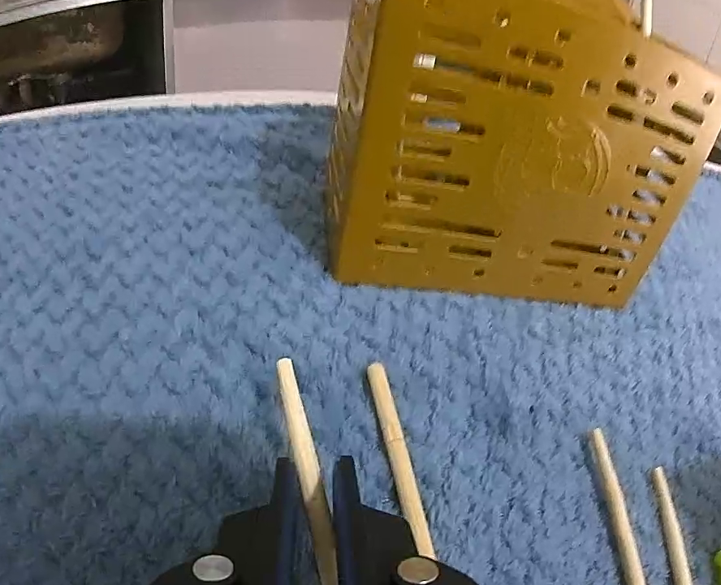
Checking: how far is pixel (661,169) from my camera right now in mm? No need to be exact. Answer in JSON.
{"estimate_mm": 178}
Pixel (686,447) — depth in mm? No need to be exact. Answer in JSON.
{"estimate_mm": 175}
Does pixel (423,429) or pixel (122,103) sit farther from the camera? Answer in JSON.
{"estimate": "pixel (122,103)"}
